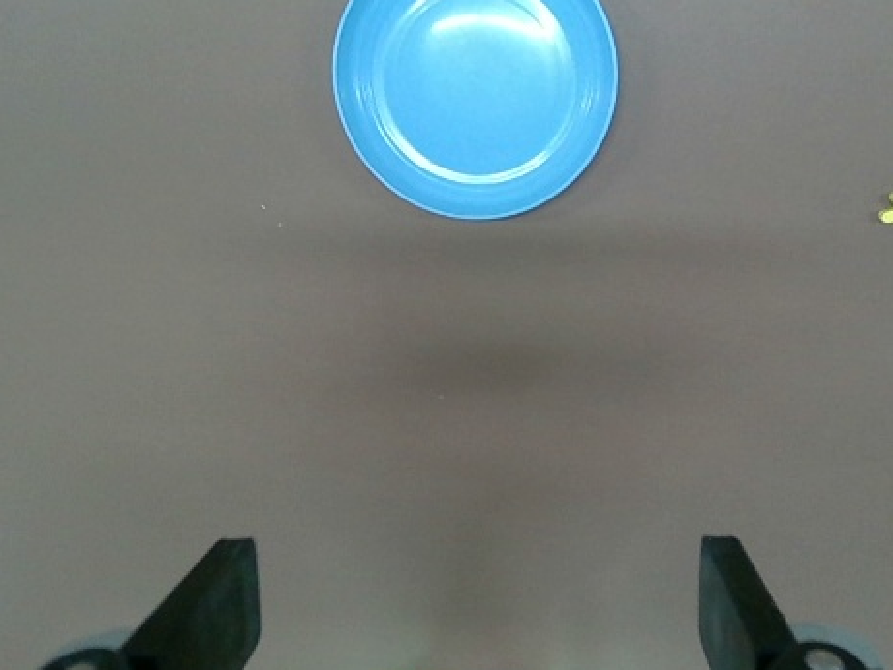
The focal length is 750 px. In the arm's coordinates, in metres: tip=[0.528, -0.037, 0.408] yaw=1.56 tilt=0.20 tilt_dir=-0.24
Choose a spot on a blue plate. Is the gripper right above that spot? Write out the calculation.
Blue plate: at (473, 47)
Going straight down, the gripper lands at: (538, 202)
Error right in the image ≈ -0.044 m
Error up in the image ≈ 0.109 m
Image right, in the arm's axes = (cos(yaw), sin(yaw)) = (cos(1.56), sin(1.56)) = (0.011, 1.000)
Image up, in the arm's axes = (-sin(yaw), cos(yaw)) = (-1.000, 0.011)
Move = error right * image right + error up * image up = -0.044 * (0.011, 1.000) + 0.109 * (-1.000, 0.011) = (-0.109, -0.043) m
Target = tip + move = (0.528, -0.037) + (-0.109, -0.043) = (0.419, -0.080) m
Distance to move = sqrt((-0.109)^2 + (-0.043)^2) = 0.117 m
Lined up (within 0.02 m)? 0.117 >= 0.02, so no
